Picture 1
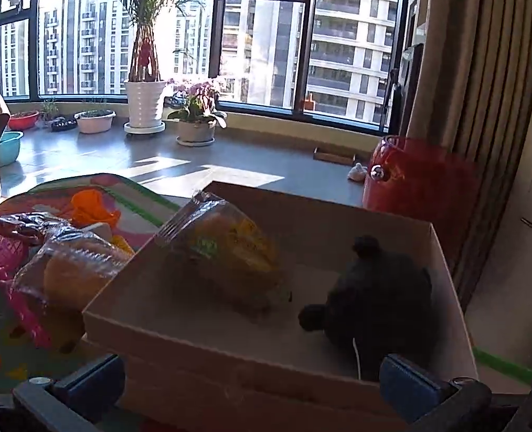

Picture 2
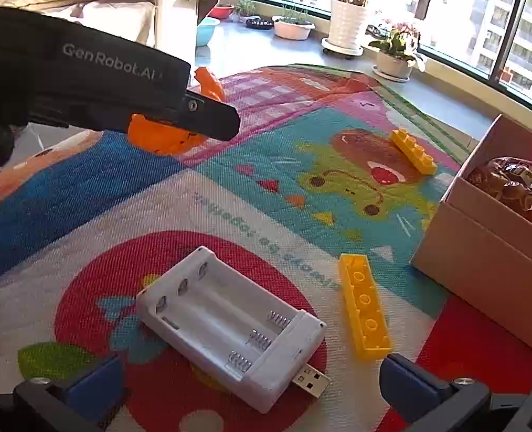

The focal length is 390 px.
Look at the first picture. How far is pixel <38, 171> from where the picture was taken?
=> Approximately 2.120 m
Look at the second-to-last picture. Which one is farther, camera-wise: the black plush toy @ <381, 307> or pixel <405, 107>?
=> Pixel <405, 107>
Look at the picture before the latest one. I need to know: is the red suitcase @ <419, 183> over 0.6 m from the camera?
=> Yes
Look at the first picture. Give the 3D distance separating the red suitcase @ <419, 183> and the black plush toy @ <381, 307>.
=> Approximately 0.632 m
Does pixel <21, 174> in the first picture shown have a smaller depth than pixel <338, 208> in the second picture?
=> No
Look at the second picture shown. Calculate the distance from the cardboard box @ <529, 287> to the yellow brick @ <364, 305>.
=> Approximately 0.102 m
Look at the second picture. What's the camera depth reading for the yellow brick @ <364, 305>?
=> Approximately 0.195 m
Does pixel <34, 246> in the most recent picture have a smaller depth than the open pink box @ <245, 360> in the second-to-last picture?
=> No
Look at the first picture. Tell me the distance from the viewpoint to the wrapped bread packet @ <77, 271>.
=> Approximately 0.241 m
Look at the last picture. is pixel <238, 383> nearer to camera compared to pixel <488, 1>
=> Yes
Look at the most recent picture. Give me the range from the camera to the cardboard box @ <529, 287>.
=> Approximately 0.188 m
